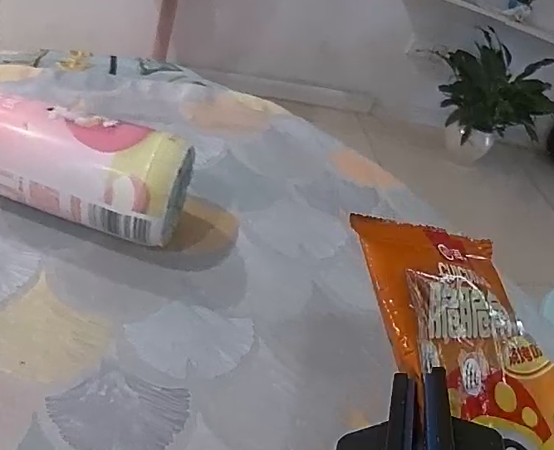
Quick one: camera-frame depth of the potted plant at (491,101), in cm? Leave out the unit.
165.1
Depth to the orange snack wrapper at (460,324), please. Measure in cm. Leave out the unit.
14.2
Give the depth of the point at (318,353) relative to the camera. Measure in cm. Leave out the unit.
21.7
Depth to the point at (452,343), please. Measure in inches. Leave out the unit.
5.4
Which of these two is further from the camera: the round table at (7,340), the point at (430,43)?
point at (430,43)
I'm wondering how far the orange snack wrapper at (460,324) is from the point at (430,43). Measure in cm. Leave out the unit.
189.9
